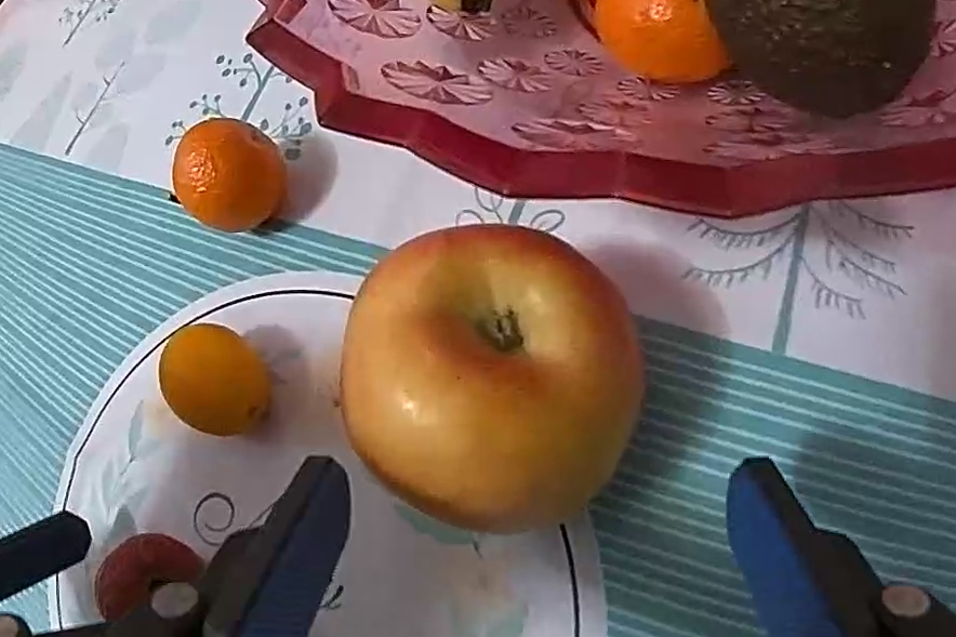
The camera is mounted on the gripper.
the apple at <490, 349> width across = 0.06 m
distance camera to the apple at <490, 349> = 0.12 m
